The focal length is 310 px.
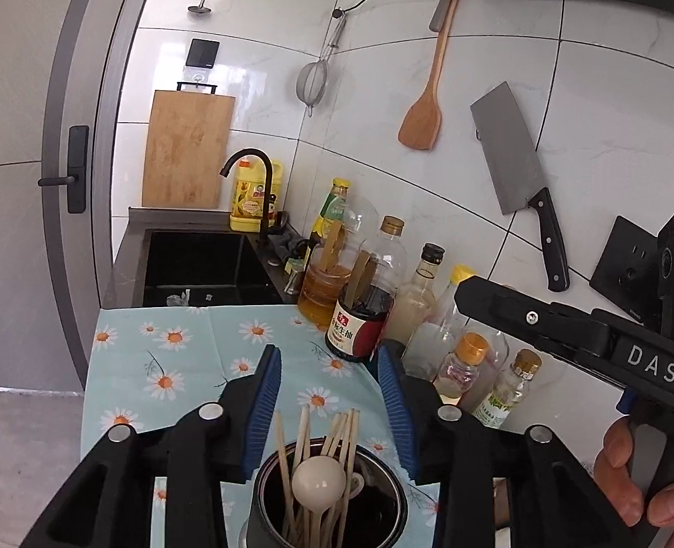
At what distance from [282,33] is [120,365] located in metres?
0.977

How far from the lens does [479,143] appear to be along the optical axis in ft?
1.338

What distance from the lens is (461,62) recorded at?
41.1cm

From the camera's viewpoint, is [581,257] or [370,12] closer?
[581,257]

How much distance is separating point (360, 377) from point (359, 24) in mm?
868

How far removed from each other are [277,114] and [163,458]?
1.017 m

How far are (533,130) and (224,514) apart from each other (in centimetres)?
59.4

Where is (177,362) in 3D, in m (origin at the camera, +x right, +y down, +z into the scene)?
(-0.247, 0.138, 0.431)

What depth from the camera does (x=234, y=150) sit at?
90.0cm

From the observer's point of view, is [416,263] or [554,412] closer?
[554,412]

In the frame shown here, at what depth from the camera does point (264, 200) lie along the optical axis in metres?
0.874

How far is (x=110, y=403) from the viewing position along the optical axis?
31.8 centimetres

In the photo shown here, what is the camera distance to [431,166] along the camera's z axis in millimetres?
496

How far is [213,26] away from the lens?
0.655 metres

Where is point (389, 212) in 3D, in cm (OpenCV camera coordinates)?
(10.2, -11.8, 59.4)

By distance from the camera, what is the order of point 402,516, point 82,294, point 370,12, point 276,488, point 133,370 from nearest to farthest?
1. point 402,516
2. point 276,488
3. point 133,370
4. point 370,12
5. point 82,294

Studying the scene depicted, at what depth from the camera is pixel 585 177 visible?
0.273 metres

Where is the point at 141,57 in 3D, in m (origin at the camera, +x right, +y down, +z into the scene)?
(-0.556, -0.622, 0.611)

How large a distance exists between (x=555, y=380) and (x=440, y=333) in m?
0.180

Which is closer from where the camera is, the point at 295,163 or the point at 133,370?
the point at 133,370

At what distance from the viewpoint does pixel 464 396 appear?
372 mm

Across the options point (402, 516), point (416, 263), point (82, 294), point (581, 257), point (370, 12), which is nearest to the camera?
point (402, 516)

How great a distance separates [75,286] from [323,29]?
4.027ft
